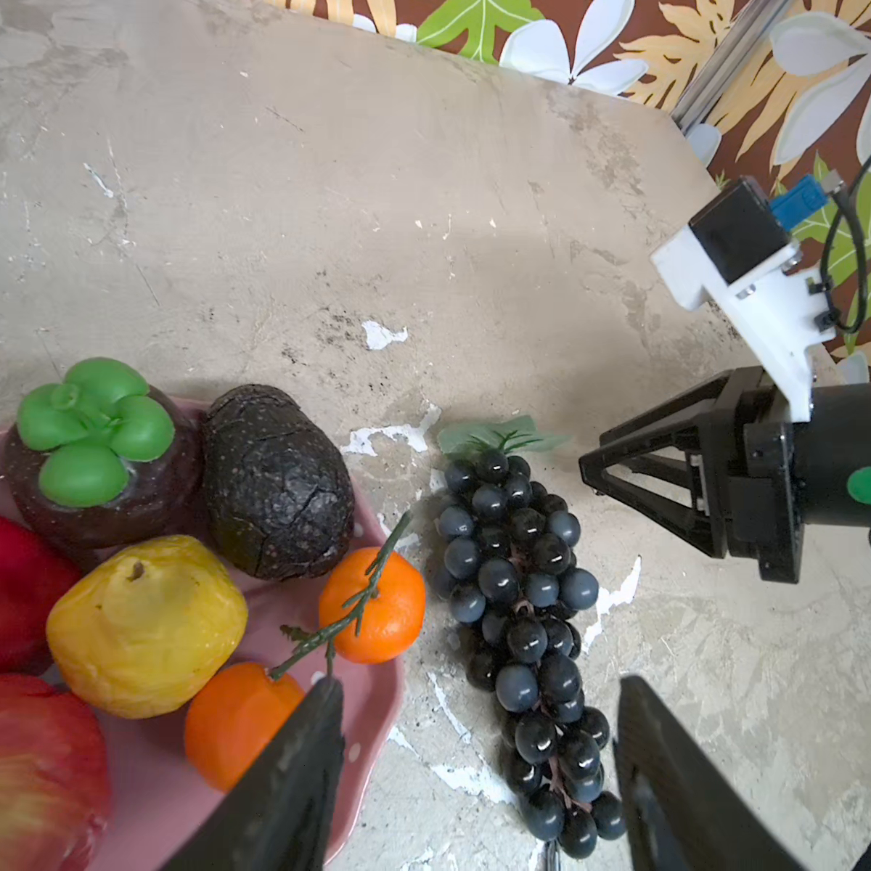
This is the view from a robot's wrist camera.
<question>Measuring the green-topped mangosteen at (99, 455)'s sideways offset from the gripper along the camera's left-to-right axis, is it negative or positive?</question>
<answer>negative</answer>
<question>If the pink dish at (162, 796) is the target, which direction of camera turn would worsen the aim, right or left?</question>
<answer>right</answer>
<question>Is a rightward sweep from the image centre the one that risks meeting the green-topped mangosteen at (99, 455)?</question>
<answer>no</answer>
